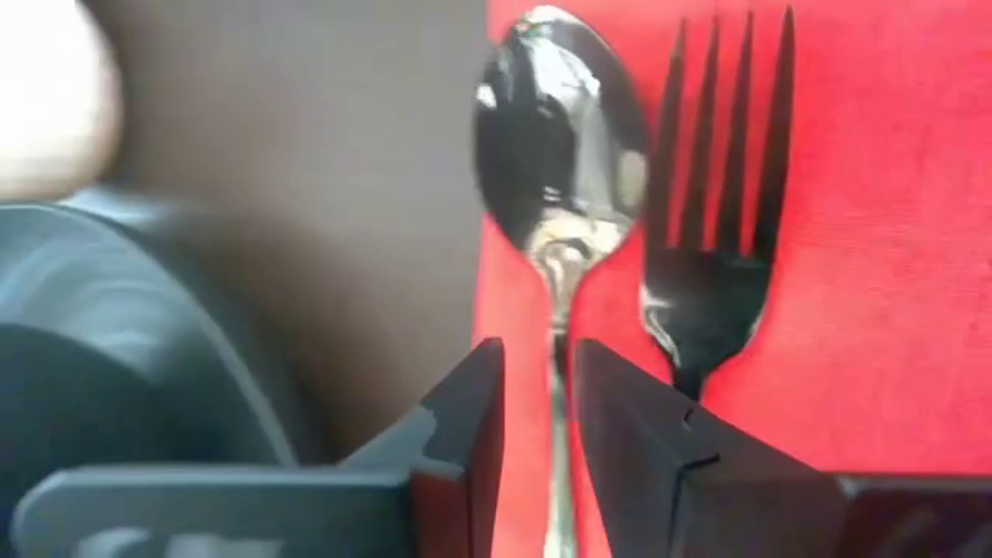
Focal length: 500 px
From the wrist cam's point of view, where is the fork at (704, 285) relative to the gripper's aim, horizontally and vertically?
1.3 in to the right; 0.7 in up
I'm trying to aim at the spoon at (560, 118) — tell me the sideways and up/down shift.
0.1 in to the right; 2.0 in up
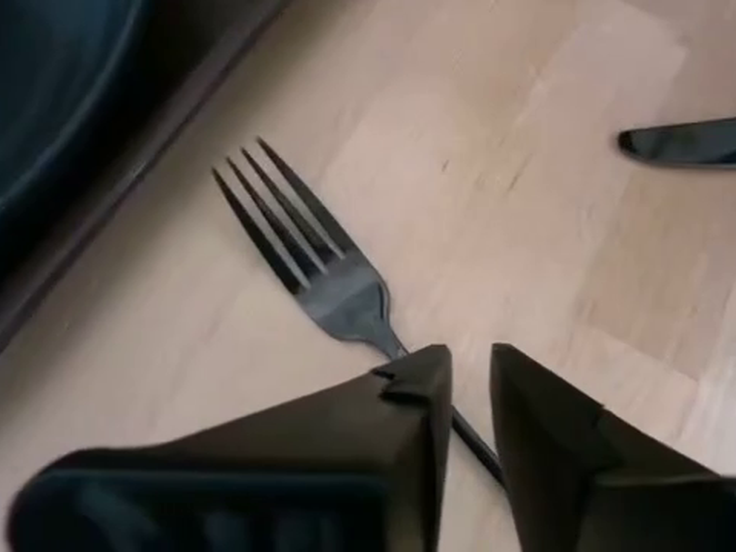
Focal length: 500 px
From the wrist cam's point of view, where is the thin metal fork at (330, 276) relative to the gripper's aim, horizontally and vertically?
1.4 in to the left; 0.1 in up
